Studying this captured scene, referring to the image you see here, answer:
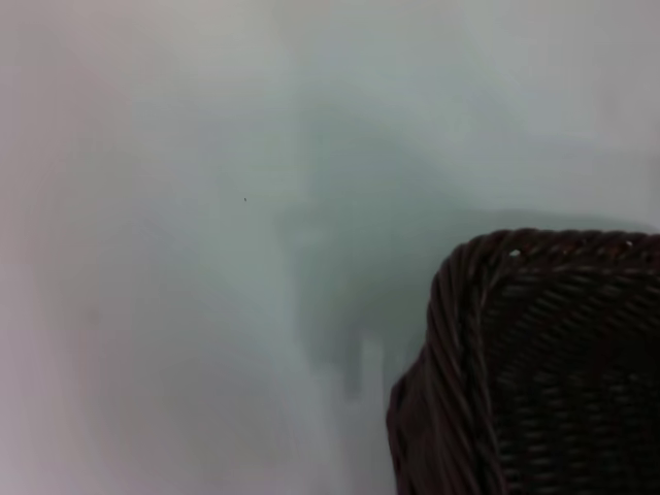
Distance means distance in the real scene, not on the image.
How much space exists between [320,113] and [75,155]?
0.424 ft

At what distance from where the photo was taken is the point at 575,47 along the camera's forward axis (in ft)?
1.397

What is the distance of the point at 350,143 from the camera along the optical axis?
1.135ft

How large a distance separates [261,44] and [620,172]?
0.770 feet

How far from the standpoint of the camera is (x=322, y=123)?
1.136 ft

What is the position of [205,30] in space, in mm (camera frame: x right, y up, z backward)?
(-65, 121, -349)

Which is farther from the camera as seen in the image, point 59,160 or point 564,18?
point 564,18

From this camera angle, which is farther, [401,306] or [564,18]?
[564,18]

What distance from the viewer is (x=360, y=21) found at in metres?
0.387

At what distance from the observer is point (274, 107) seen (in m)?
0.341

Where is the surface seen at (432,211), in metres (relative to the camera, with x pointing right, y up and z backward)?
(0.060, 0.021, -0.347)

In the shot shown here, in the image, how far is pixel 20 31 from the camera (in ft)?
1.031

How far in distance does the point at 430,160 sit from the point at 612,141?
0.132m

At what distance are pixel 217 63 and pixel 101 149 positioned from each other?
0.271ft

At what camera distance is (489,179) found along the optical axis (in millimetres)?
367

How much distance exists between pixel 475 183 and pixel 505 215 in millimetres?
25

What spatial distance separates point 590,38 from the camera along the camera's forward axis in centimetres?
43.3

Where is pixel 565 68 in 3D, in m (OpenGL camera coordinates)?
(0.159, 0.119, -0.416)

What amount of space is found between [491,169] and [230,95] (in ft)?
0.511

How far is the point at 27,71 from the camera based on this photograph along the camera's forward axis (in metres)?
0.306
